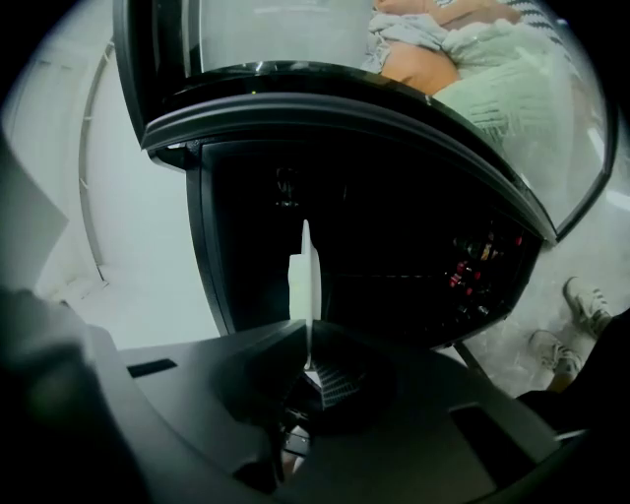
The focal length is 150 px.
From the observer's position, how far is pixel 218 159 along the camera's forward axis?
0.11 meters

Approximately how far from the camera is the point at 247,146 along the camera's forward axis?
11.1 centimetres

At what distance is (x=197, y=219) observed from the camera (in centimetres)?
13.0

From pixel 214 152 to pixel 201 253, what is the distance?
0.11 m

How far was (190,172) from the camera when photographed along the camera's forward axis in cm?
11.2

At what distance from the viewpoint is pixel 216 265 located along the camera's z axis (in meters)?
0.15

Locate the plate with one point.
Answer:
(305, 281)

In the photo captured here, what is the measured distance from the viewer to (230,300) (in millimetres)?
180

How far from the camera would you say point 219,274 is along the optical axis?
0.15m

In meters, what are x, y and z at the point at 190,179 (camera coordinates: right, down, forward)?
(-0.124, -0.071, 0.115)

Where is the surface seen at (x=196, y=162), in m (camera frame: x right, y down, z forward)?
(-0.115, -0.085, 0.109)

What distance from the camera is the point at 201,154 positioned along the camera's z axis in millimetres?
107
